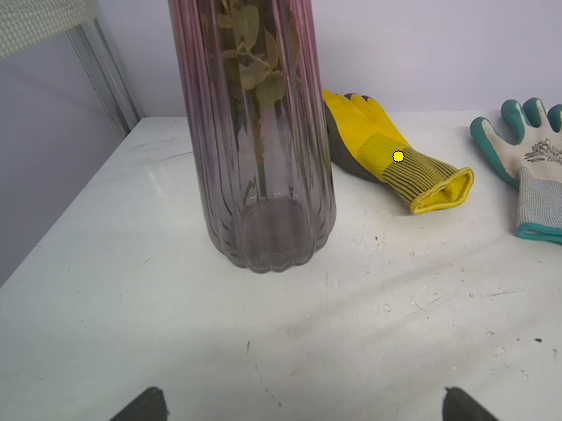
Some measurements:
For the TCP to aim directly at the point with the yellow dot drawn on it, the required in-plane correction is 0.083m right and 0.041m up.
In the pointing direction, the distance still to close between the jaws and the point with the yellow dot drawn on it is 0.200m.
